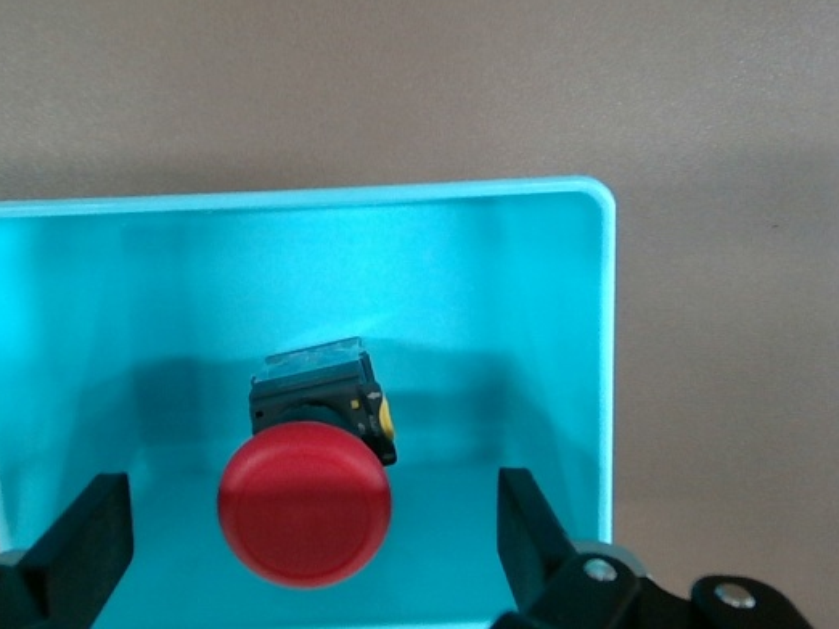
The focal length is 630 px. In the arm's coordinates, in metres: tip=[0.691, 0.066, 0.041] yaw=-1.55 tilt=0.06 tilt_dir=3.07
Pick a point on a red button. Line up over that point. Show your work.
Red button: at (304, 504)
Where the gripper would land: (317, 485)
Error right in the picture ≈ 0.000 m
Error up in the picture ≈ 0.012 m (measured parallel to the ground, though from here the point appears below the landing spot)
Picture right, in the arm's axes = (cos(yaw), sin(yaw)) = (cos(-1.55), sin(-1.55)) = (0.021, -1.000)
Picture up, in the arm's axes = (-sin(yaw), cos(yaw)) = (1.000, 0.021)
Move = error right × picture right + error up × picture up = 0.000 × (0.021, -1.000) + 0.012 × (1.000, 0.021) = (0.012, 0.000) m
New position = tip + move = (0.691, 0.066) + (0.012, 0.000) = (0.703, 0.066) m
Distance to move = √(0.012² + 0.000²) = 0.012 m
Lined up before the move (within 0.02 m)? 0.012 < 0.02, so yes
